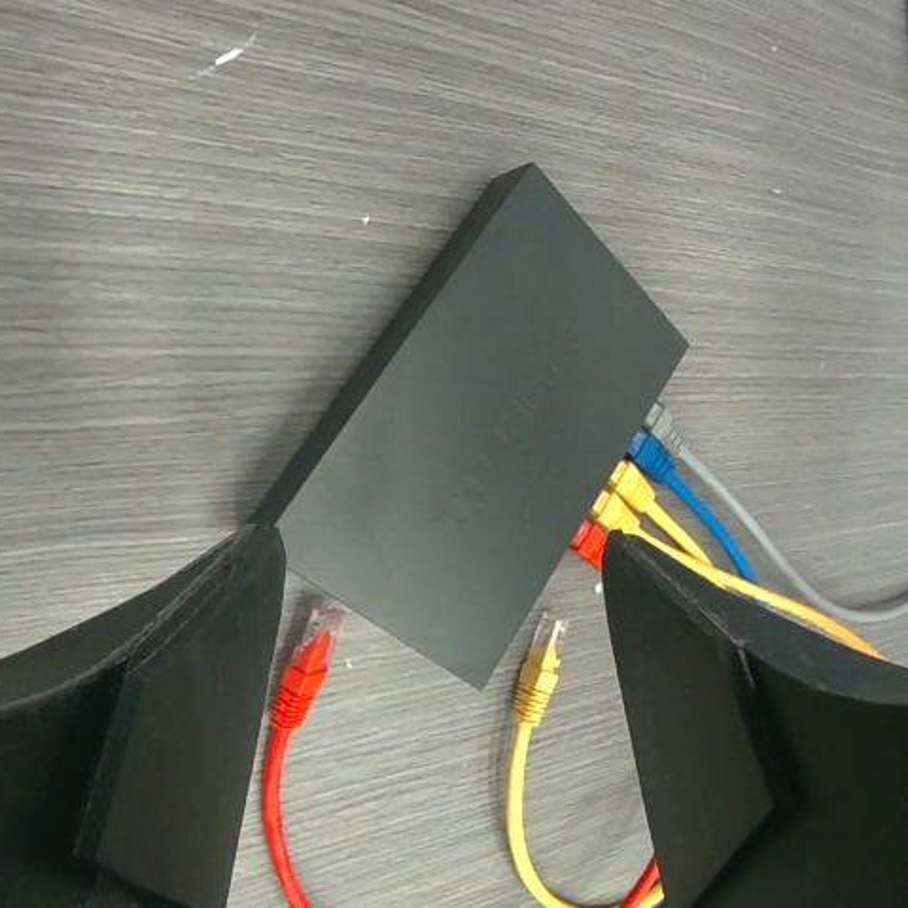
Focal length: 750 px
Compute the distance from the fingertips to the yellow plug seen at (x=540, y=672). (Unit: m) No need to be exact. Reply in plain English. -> roughly 0.16m
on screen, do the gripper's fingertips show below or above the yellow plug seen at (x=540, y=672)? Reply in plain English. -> The gripper's fingertips appear above the yellow plug seen at (x=540, y=672) in the photo.
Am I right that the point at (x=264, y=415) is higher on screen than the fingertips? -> yes
